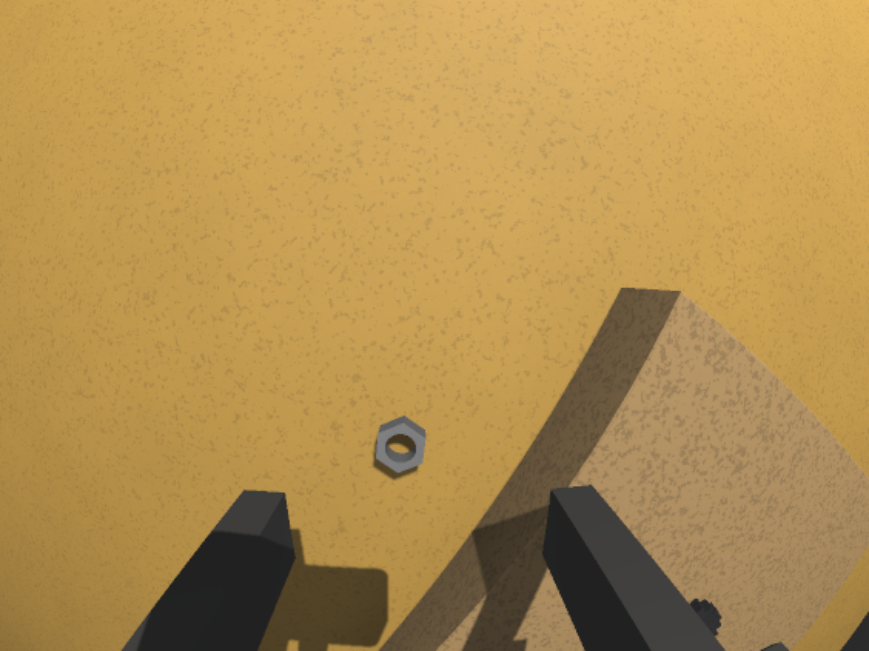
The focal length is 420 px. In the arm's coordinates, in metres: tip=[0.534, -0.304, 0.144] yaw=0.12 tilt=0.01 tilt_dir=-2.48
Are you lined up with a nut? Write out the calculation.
Nut: pixel (401, 457)
Going straight down, the gripper lands at: (419, 457)
Error right in the picture ~ -0.008 m
Error up in the picture ~ -0.002 m
Picture right, in the arm's axes = (cos(yaw), sin(yaw)) = (cos(0.12), sin(0.12)) = (0.993, 0.120)
Picture up, in the arm's axes = (-sin(yaw), cos(yaw)) = (-0.120, 0.993)
Move = error right * picture right + error up * picture up = -0.008 * (0.993, 0.120) + (-0.002) * (-0.120, 0.993) = (-0.008, -0.003) m
Goal = tip + move = (0.534, -0.304) + (-0.008, -0.003) = (0.526, -0.307) m
Distance to move = sqrt((-0.008)**2 + (-0.003)**2) = 0.009 m
Lined up (within 0.02 m)? 0.009 < 0.02, so yes
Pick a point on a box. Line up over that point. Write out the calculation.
Box: pixel (678, 485)
Going straight down, the gripper lands at: (419, 457)
Error right in the picture ~ 0.096 m
Error up in the picture ~ -0.003 m
Picture right, in the arm's axes = (cos(yaw), sin(yaw)) = (cos(0.12), sin(0.12)) = (0.993, 0.120)
Picture up, in the arm's axes = (-sin(yaw), cos(yaw)) = (-0.120, 0.993)
Move = error right * picture right + error up * picture up = 0.096 * (0.993, 0.120) + (-0.003) * (-0.120, 0.993) = (0.096, 0.009) m
Goal = tip + move = (0.534, -0.304) + (0.096, 0.009) = (0.630, -0.295) m
Distance to move = sqrt(0.096**2 + 0.009**2) = 0.096 m
Lined up already (within 0.02 m)? 0.096 >= 0.02, so no
